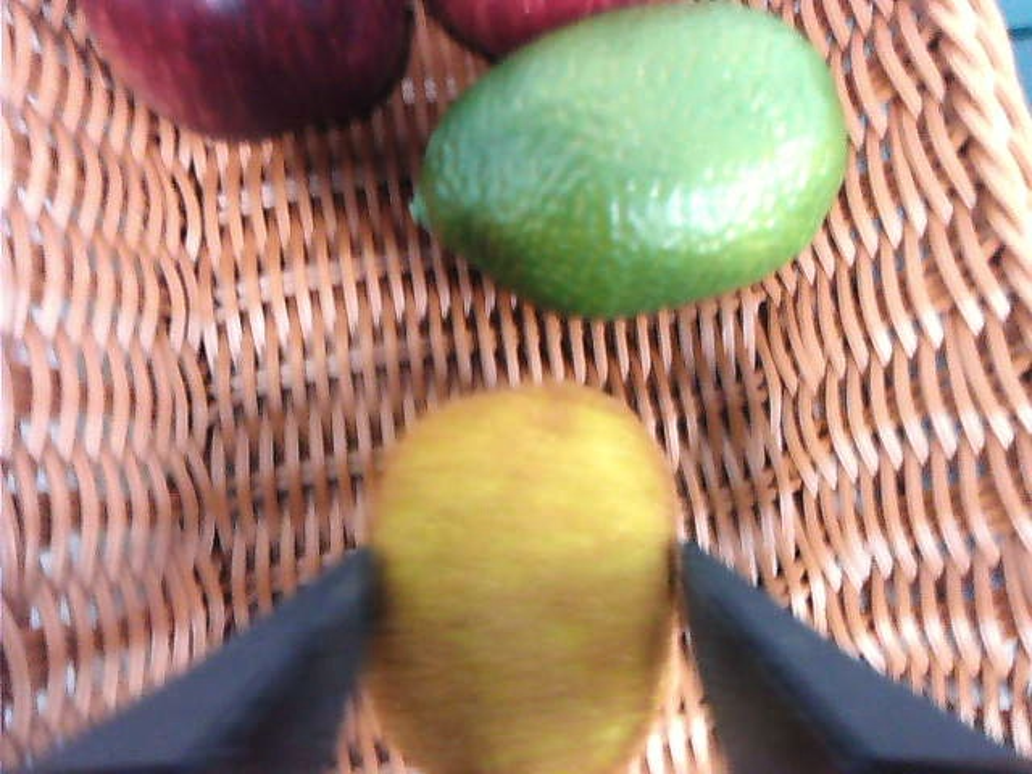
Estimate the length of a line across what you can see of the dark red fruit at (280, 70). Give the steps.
Actual span ≈ 5.6 cm
Opposite edges: (116, 70), (403, 70)
Span in the image = 403 - 116 = 287 px
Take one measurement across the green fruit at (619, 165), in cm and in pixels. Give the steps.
Actual span ≈ 8.3 cm
Opposite edges: (420, 223), (840, 103)
Span in the image = √((840 - 420)² + (223 - 103)²) = 437 px
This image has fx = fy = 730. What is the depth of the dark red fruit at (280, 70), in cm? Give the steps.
Depth = focal length × actual span / span in the image = 730 × 5.6 / 287 = 14.2 cm
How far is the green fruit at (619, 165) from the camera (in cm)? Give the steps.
Depth = focal length × actual span / span in the image = 730 × 8.3 / 437 = 13.9 cm
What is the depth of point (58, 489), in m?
0.126
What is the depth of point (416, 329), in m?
0.170
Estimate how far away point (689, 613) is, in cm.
11.1
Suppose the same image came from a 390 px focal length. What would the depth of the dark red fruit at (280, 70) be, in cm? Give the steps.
Depth = focal length × actual span / span in the image = 390 × 5.6 / 287 = 7.6 cm
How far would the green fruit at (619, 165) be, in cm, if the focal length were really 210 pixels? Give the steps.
Depth = focal length × actual span / span in the image = 210 × 8.3 / 437 = 4.0 cm
